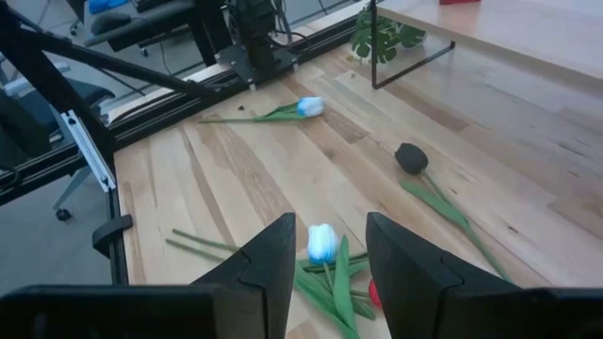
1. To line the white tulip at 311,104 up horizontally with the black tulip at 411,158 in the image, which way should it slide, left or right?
right
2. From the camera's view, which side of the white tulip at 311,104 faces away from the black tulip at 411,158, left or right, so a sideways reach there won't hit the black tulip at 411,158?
left
